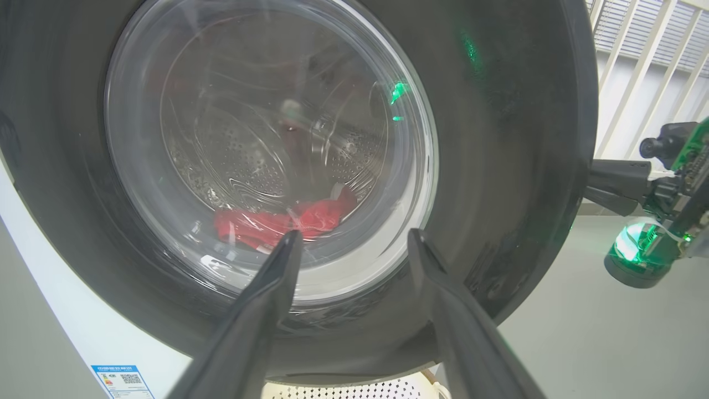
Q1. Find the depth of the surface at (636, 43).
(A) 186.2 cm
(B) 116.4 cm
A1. B

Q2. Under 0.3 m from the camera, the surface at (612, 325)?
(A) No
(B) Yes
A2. A

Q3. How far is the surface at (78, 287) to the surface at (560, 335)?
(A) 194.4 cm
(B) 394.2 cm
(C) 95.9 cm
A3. C

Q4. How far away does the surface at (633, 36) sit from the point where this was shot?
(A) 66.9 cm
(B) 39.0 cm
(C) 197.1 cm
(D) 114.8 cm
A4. D

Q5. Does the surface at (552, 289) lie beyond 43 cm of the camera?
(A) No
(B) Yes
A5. B

